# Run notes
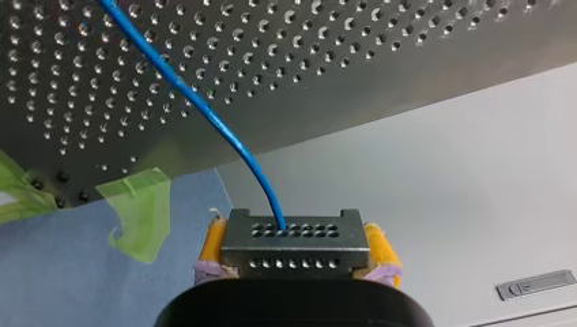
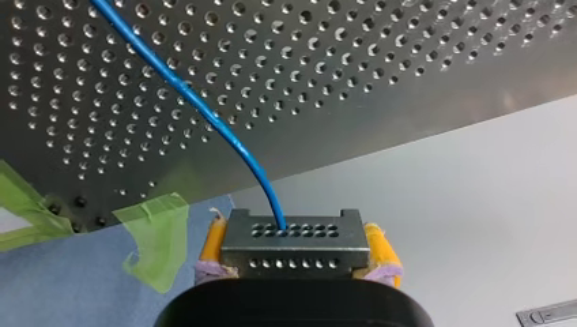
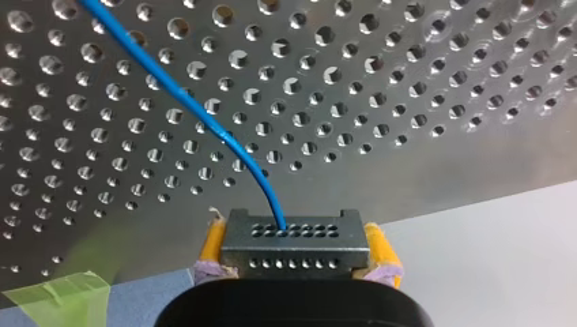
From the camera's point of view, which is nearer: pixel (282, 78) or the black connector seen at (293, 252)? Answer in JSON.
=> {"answer": "black connector seen at (293, 252)"}
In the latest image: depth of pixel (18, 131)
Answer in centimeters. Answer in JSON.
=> {"answer_cm": 20.3}
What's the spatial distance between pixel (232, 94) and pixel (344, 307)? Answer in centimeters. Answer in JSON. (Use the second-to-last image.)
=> {"answer_cm": 26.0}
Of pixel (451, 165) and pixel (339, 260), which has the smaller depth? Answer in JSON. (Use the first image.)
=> {"answer": "pixel (339, 260)"}
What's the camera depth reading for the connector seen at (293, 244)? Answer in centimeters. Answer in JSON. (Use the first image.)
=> {"answer_cm": 11.2}
